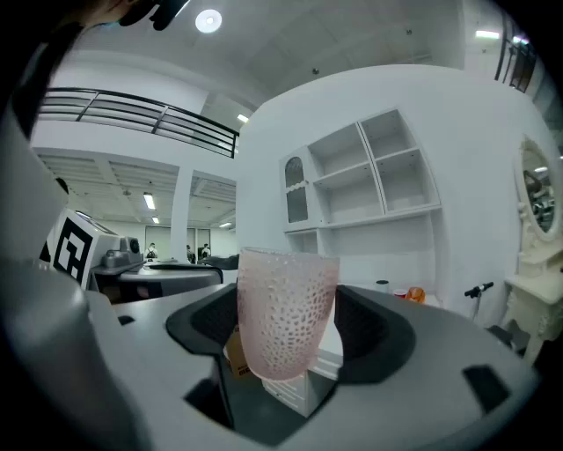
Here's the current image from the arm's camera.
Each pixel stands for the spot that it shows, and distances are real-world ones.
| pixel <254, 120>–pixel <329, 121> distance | 1.75 meters |
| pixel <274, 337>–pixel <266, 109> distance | 2.77 meters |
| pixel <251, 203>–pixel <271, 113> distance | 1.50 meters |
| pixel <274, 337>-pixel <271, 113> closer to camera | pixel <274, 337> |
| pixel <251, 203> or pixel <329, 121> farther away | pixel <251, 203> |
